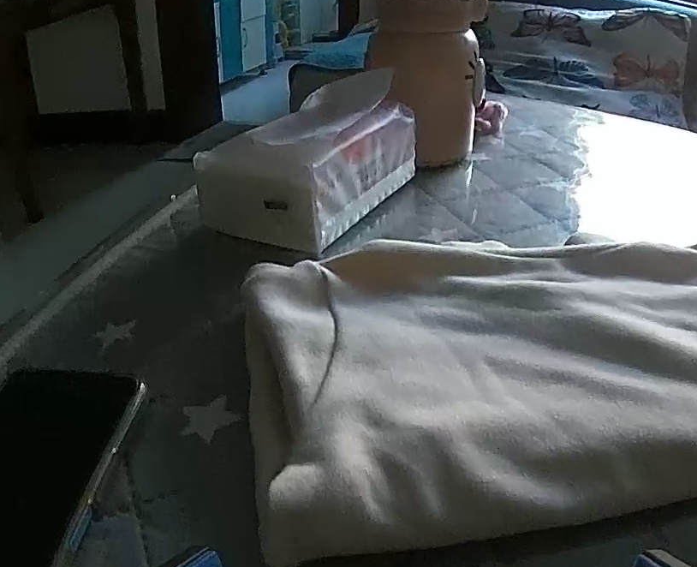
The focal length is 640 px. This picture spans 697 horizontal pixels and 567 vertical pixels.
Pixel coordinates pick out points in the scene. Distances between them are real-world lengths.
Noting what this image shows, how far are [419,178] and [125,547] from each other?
333 millimetres

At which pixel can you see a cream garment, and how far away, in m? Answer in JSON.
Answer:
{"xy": [527, 389], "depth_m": 0.231}

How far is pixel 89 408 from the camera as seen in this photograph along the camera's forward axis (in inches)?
9.97

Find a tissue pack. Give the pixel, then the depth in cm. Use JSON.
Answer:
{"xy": [313, 175], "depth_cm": 34.0}

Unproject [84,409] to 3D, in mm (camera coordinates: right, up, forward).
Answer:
(-114, -49, 253)

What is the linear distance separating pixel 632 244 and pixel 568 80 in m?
1.463

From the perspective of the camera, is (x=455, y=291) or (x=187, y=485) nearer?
(x=187, y=485)

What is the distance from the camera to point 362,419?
21.6 centimetres

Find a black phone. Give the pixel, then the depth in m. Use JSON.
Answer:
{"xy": [14, 492], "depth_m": 0.217}

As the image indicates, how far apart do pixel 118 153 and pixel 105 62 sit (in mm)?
422

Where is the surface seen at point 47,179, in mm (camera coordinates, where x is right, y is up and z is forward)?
(-1324, 500, 2577)

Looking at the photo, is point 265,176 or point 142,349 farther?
point 265,176

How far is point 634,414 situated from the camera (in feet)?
0.701

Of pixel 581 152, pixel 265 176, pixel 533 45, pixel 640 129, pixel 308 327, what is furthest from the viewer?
pixel 533 45

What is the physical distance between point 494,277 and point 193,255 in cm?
18.1

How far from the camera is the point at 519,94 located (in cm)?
160.9

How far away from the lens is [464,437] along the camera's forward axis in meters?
0.208

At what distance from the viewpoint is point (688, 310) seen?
272 millimetres

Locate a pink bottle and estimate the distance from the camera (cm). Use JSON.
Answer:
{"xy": [429, 63], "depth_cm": 43.4}

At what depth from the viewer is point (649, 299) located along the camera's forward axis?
274 millimetres

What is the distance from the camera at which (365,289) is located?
29.0 cm
